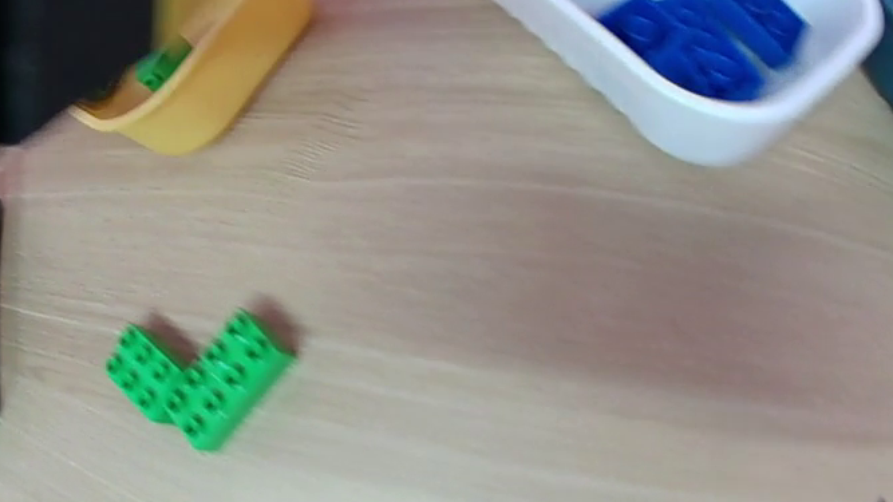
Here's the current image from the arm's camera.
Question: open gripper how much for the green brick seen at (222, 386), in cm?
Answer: 3.4 cm, roughly.

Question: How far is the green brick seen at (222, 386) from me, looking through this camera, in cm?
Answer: 25.0 cm from the camera.

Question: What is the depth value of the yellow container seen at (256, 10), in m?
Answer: It's about 0.258 m away.

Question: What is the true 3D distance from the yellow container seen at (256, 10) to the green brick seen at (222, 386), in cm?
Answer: Around 19.3 cm, point to point.

